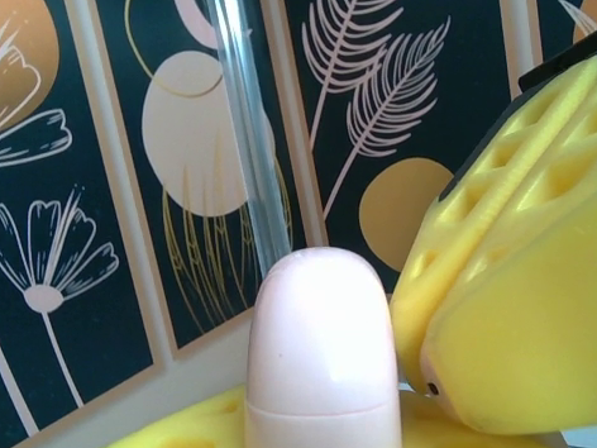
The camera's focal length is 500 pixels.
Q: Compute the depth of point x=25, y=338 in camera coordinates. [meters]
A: Estimated at 0.537 m.
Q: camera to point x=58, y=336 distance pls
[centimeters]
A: It's 56.5 cm away.
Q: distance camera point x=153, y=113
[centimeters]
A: About 69.9 cm.
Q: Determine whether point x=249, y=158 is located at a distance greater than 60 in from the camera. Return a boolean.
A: False
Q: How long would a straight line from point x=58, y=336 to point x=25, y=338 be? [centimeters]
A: Somewhere around 3.5 cm.
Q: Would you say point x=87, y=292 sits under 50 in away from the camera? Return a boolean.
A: True
